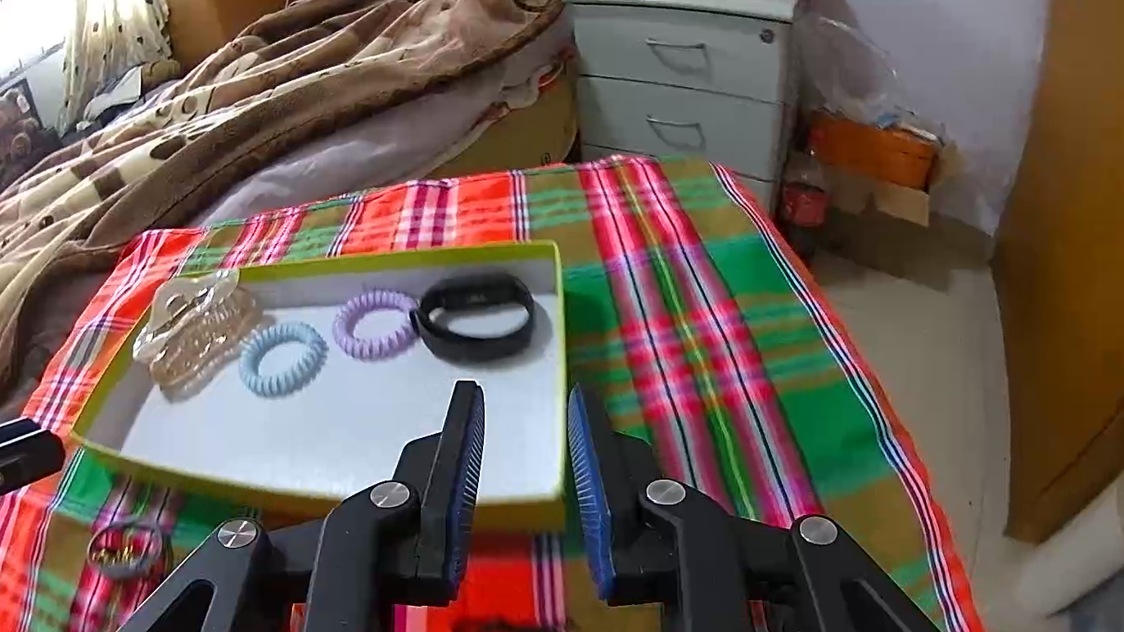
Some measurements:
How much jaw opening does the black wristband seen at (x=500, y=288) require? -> 6.6 centimetres wide.
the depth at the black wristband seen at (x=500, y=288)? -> It's roughly 27.7 centimetres from the lens.
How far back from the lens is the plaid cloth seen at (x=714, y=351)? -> It's about 23.6 centimetres away.
